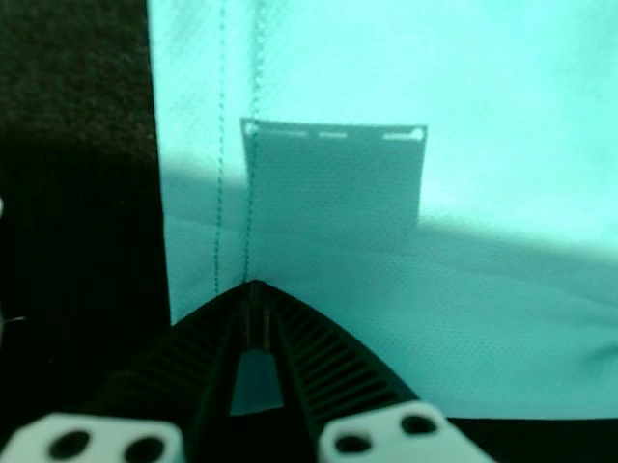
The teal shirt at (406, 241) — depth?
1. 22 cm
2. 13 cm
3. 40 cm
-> 2.
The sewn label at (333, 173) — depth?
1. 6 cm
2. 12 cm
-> 2.
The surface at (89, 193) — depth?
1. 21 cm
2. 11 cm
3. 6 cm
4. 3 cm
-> 2.
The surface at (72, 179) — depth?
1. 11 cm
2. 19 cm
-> 1.
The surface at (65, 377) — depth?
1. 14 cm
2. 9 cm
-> 1.
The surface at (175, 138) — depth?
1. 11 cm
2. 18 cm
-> 1.
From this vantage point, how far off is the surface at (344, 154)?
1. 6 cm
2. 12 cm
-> 2.
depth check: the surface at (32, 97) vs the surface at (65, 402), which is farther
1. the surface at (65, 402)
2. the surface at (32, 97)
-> 1.
